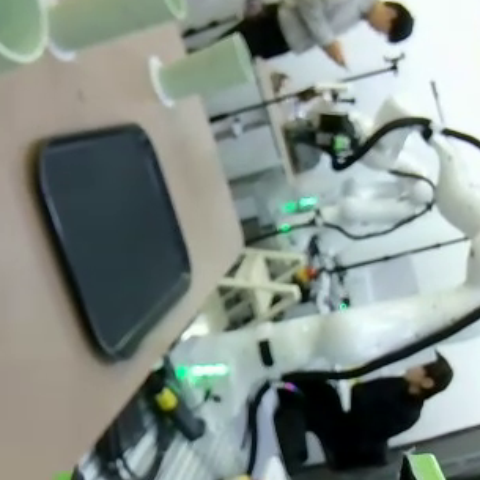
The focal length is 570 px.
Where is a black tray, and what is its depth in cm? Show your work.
Position in the image: (104, 194)
Endpoints: (82, 133), (149, 331)
Size in pixels = sqrt((149 - 82)**2 + (331 - 133)**2) = 209 px
True size ~ 26.1 cm
Distance from the camera = focal length * true size / size in pixels = 570 * 26.1 / 209 = 71.2 cm
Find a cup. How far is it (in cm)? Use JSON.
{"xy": [136, 0], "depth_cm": 59.8}
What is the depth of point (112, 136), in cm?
76.1
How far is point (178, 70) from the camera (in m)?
0.956
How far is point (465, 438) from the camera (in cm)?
408.6
